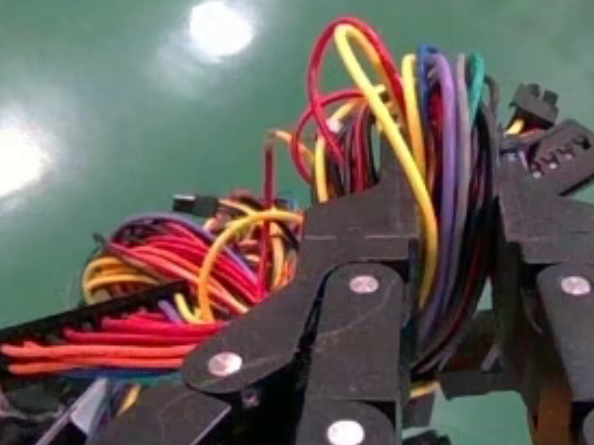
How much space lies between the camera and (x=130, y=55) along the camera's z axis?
1.986 meters

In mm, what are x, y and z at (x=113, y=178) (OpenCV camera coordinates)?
(-330, -84, 1764)

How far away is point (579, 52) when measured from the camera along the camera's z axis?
138.46 inches

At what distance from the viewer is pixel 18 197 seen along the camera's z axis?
161.7 centimetres

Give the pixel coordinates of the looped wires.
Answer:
(420, 137)

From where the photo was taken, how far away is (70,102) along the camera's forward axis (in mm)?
1807

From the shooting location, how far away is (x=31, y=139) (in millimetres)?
1706

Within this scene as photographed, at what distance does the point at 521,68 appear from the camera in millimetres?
3113

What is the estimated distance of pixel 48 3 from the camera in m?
1.933

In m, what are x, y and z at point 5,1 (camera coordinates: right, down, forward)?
(-0.562, -0.433, 1.868)

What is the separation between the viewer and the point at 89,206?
1693mm
